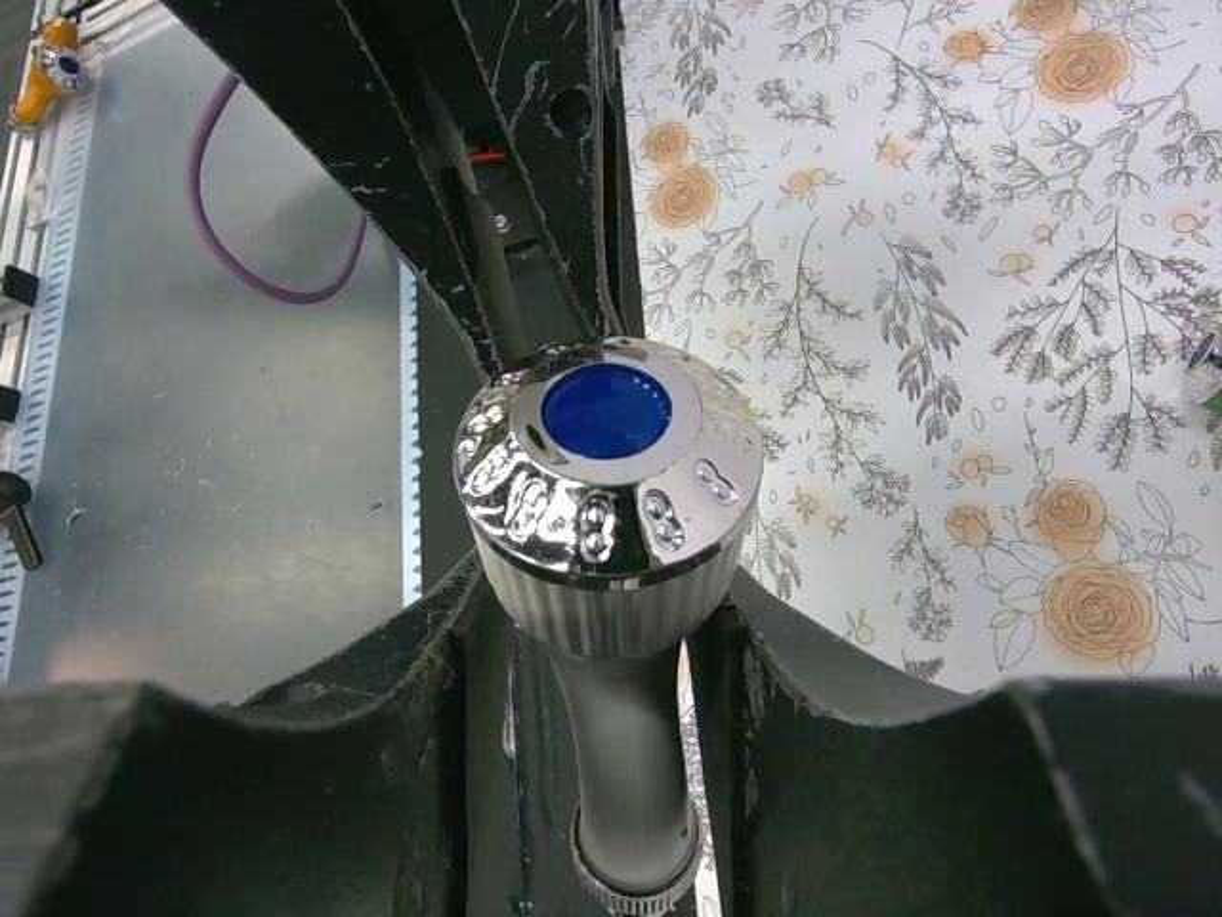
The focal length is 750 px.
What's the depth of the ribbed knob located at (608, 459) in this frame? Answer in inches. Roughly is fine. Write numbers in words.
Answer: three inches
